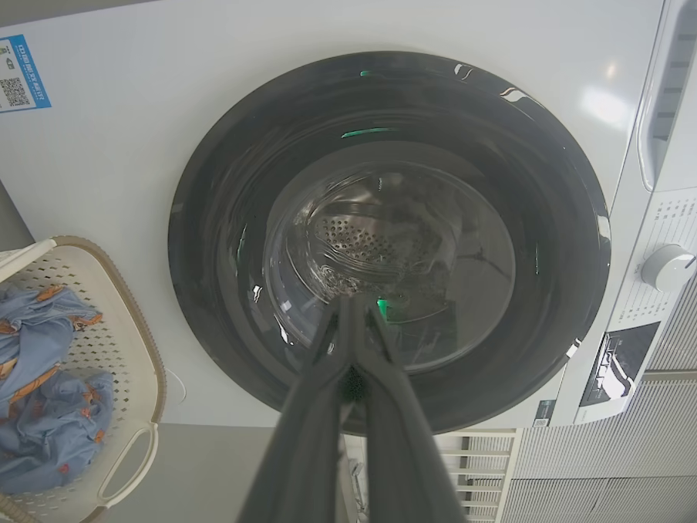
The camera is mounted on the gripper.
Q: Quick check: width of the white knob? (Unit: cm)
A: approximately 4.9 cm
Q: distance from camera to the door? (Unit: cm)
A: approximately 41.9 cm
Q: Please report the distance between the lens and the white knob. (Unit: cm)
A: approximately 40.0 cm
